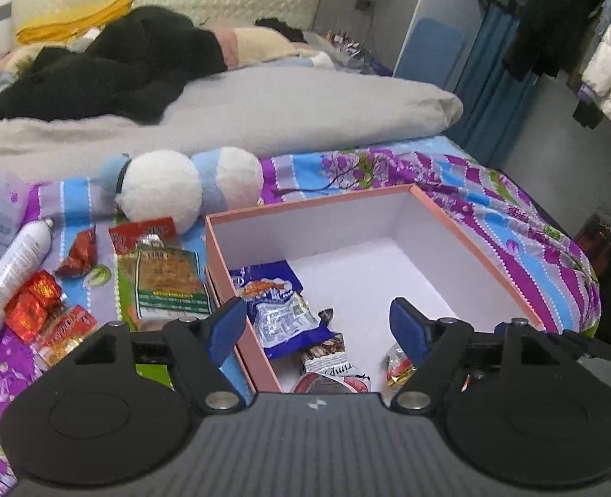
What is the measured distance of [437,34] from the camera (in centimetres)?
144.1

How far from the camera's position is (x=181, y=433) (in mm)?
50

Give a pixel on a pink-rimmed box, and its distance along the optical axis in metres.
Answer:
(468, 245), 0.437 metres

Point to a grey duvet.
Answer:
(254, 107)

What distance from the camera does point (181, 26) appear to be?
0.675 meters

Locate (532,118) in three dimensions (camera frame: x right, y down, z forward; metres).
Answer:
(1.647, -0.925, 1.806)

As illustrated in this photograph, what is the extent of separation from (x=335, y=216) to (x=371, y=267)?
11.2cm

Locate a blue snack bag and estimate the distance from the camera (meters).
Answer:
(280, 307), 0.383 meters

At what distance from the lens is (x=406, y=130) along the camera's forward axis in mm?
870

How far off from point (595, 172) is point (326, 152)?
81.73 inches

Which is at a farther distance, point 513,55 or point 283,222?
point 513,55

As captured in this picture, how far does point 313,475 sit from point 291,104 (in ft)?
2.618

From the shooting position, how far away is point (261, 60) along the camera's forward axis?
3.309 ft

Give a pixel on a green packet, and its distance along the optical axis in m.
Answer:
(170, 281), 0.396 m

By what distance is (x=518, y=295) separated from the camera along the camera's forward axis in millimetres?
371

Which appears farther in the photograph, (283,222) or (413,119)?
(413,119)

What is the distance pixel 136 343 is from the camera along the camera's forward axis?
0.277 feet

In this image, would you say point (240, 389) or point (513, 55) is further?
point (513, 55)

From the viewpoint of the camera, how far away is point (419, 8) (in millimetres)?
1454

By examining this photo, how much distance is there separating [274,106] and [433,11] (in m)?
1.610

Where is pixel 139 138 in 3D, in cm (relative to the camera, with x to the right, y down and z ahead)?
(-32.6, -20.9, 54.9)

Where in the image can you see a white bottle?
[11,277]
